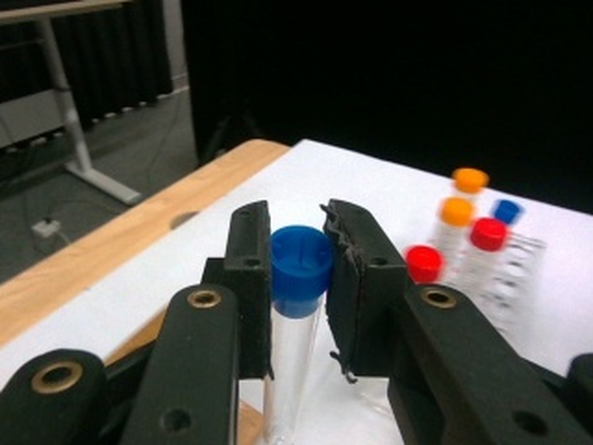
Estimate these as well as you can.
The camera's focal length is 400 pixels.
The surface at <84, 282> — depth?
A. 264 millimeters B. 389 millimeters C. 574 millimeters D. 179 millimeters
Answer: B
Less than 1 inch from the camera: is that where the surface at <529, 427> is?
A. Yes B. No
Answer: B
